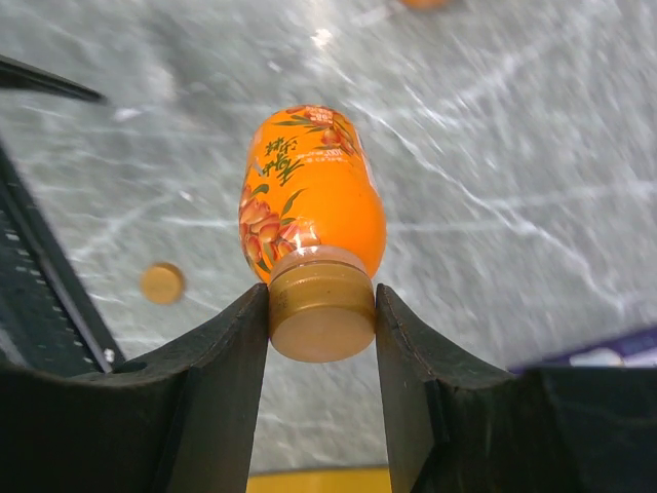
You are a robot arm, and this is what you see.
Q: Is the bottle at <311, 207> broader than 5.5 in?
A: no
Q: On the screen, which way vertically is the bottle from the cap at <320, 298>? Up or down?
A: up
